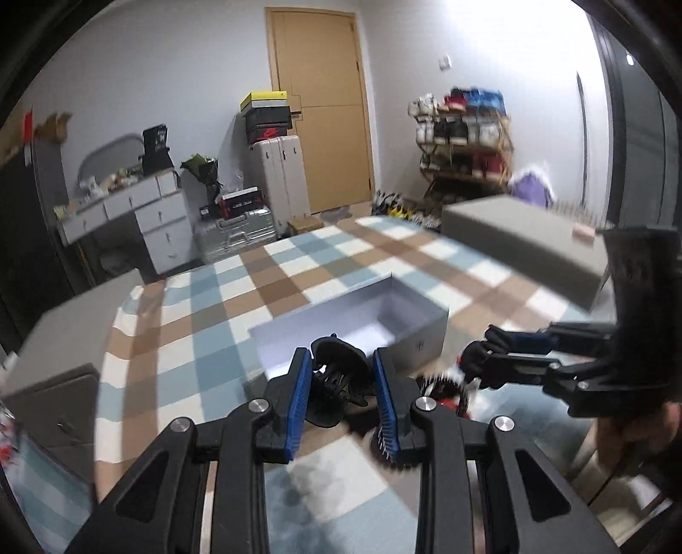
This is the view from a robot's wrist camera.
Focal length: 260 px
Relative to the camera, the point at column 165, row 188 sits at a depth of 1272mm.
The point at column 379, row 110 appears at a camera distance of 2090mm.
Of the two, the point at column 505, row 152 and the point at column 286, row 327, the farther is the point at column 505, row 152.
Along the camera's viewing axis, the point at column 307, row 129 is 1970mm out.
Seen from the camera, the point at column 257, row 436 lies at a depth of 68mm.
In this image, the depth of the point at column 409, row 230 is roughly 625mm.
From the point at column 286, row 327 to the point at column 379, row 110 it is 2589mm.
